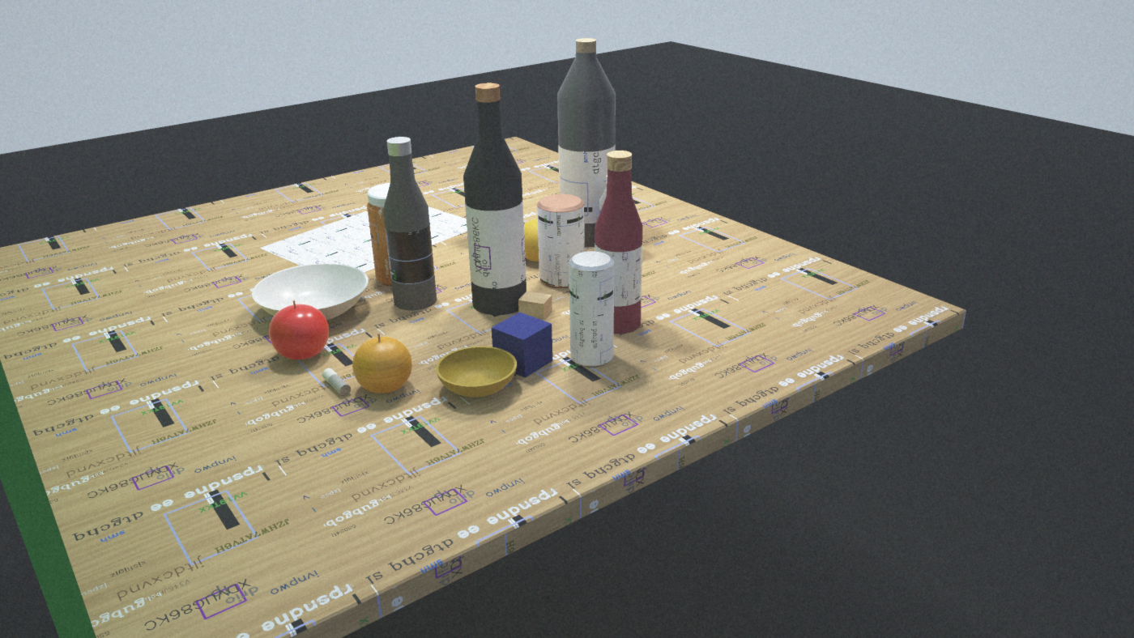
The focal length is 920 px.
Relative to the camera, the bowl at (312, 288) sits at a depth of 1.30 m.
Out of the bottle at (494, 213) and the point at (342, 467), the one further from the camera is the bottle at (494, 213).
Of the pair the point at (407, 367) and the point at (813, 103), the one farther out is the point at (813, 103).
